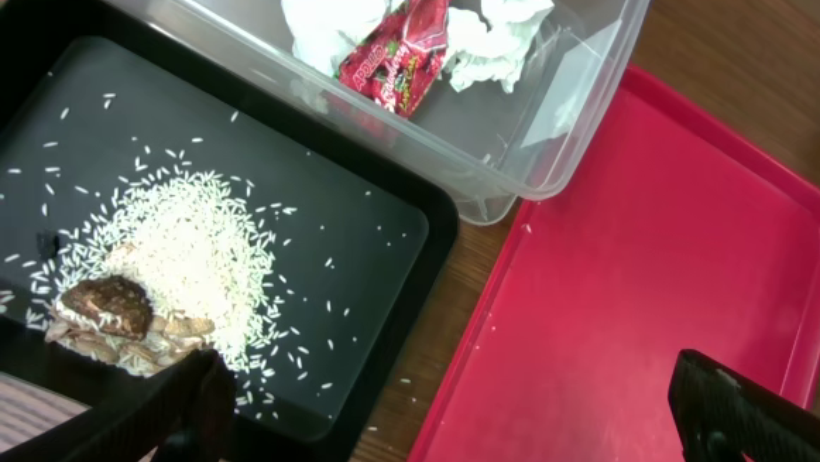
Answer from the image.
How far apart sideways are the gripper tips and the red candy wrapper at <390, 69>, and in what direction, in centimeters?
Around 4.1 centimeters left.
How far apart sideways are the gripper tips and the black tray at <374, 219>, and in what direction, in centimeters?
Around 5.2 centimeters left.
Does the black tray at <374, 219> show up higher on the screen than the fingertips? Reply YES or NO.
YES.
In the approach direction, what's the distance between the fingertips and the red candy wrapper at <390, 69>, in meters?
I'd say 0.239 meters.
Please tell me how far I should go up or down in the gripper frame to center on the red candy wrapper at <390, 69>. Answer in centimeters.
It's 2.4 centimeters up.
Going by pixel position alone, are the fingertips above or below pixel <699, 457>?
In the picture, the fingertips are above pixel <699, 457>.
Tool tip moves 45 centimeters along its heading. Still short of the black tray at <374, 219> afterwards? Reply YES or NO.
NO.
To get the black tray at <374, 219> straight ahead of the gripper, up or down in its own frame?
You'd move down.
